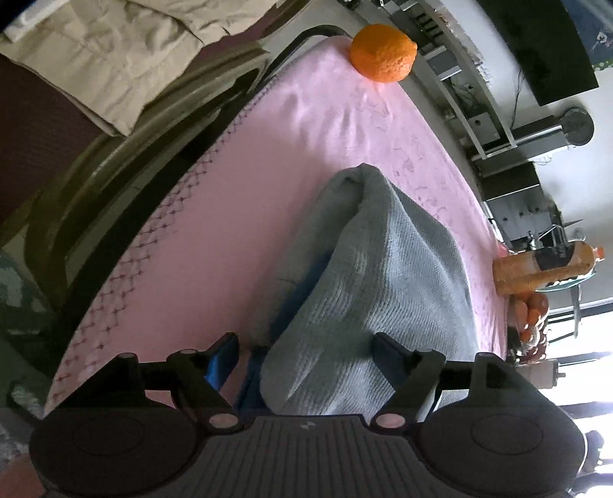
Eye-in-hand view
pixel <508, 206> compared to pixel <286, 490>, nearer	pixel <286, 490>
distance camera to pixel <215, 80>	16.1 centimetres
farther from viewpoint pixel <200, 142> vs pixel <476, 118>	pixel <476, 118>
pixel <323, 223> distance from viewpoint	18.8 centimetres
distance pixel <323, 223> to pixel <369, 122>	20.9 centimetres
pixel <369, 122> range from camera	31.5 centimetres
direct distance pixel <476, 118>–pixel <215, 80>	233.2 centimetres
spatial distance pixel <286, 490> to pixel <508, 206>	262.2 centimetres
